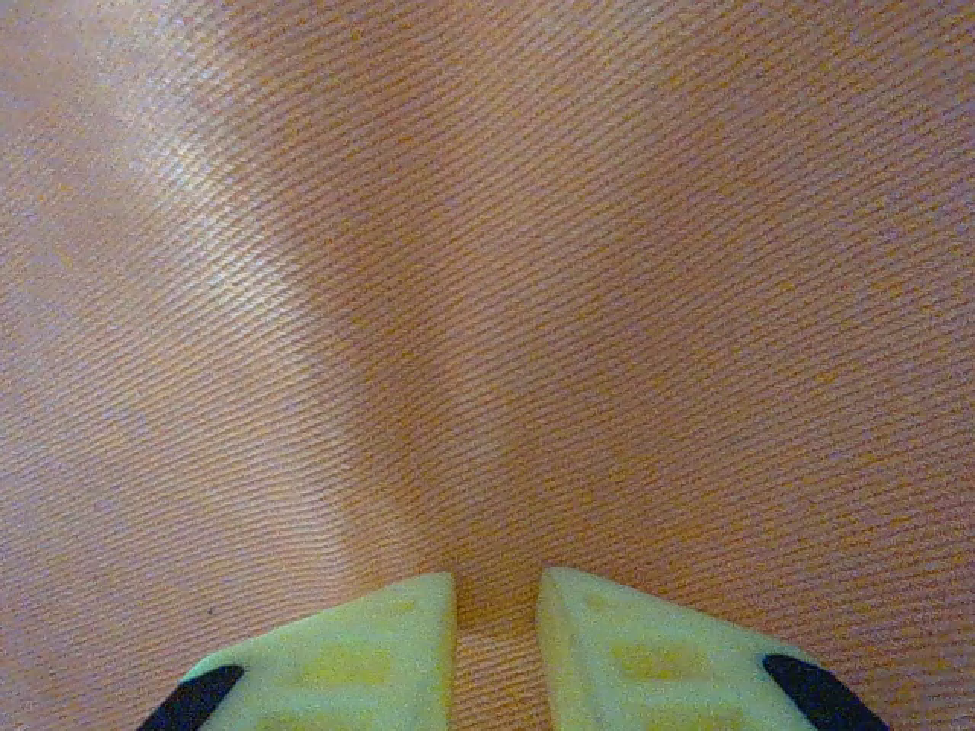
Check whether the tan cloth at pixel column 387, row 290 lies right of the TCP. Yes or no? no
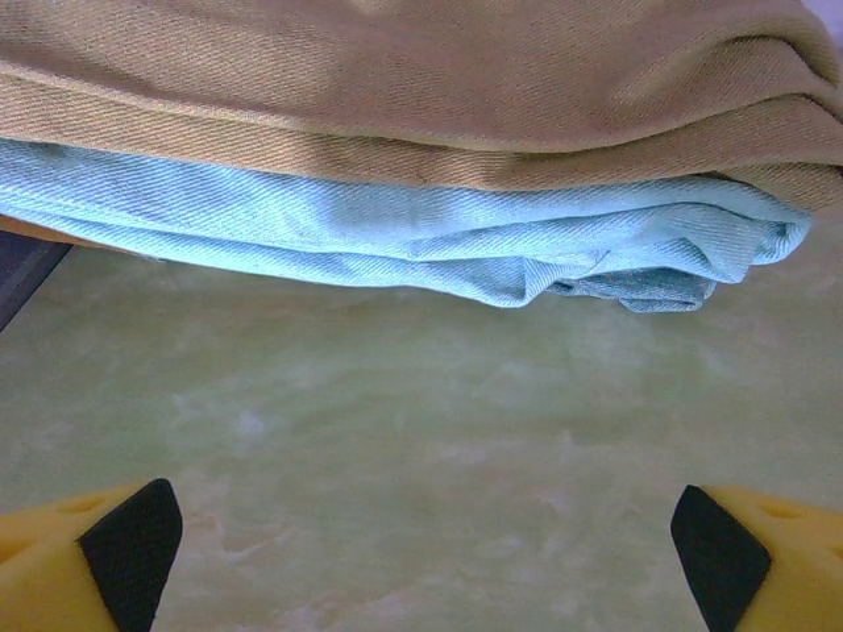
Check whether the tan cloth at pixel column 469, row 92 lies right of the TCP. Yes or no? yes
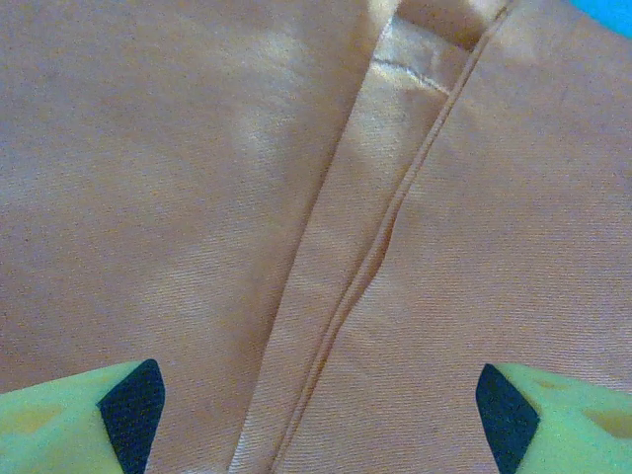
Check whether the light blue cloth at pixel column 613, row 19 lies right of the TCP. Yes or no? yes
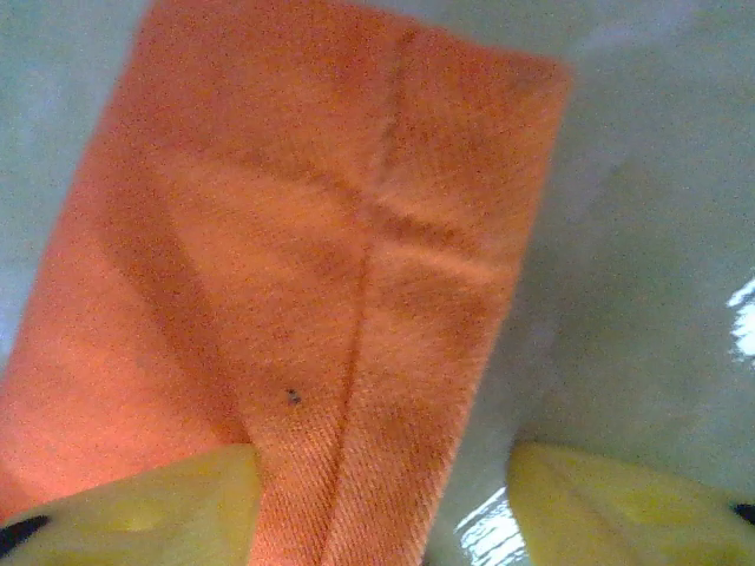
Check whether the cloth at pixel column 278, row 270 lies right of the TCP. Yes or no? no
